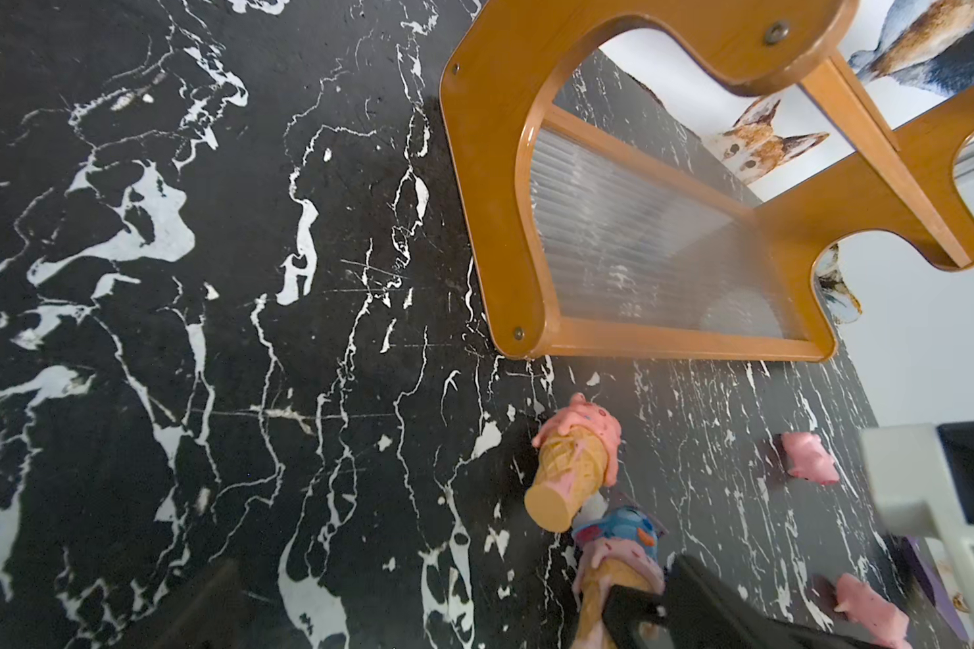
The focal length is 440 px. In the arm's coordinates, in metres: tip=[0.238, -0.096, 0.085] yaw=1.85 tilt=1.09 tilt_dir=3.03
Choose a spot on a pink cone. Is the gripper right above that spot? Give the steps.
Pink cone: pixel (572, 465)
Where the gripper would land: (324, 582)
Offset right in the image ~ 0.095 m
Offset up in the image ~ 0.042 m
Image right, in the arm's axes = (cos(yaw), sin(yaw)) = (cos(1.85), sin(1.85)) = (-0.276, 0.961)
Image up, in the arm's axes = (-sin(yaw), cos(yaw)) = (-0.961, -0.276)
Move = offset right * image right + offset up * image up = 0.095 * (-0.276, 0.961) + 0.042 * (-0.961, -0.276) = (-0.067, 0.080) m
Goal = tip + move = (0.238, -0.096) + (-0.067, 0.080) = (0.171, -0.016) m
Distance to move = sqrt((-0.067)**2 + 0.080**2) = 0.104 m
Lined up (within 0.02 m)? 0.104 >= 0.02, so no
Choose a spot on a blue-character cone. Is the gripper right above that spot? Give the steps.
Blue-character cone: pixel (615, 563)
Where the gripper would land: (324, 582)
Offset right in the image ~ 0.123 m
Offset up in the image ~ 0.006 m
Image right, in the arm's axes = (cos(yaw), sin(yaw)) = (cos(1.85), sin(1.85)) = (-0.276, 0.961)
Image up, in the arm's axes = (-sin(yaw), cos(yaw)) = (-0.961, -0.276)
Move = offset right * image right + offset up * image up = 0.123 * (-0.276, 0.961) + 0.006 * (-0.961, -0.276) = (-0.040, 0.117) m
Goal = tip + move = (0.238, -0.096) + (-0.040, 0.117) = (0.198, 0.021) m
Distance to move = sqrt((-0.040)**2 + 0.117**2) = 0.124 m
Lined up (within 0.02 m)? 0.124 >= 0.02, so no
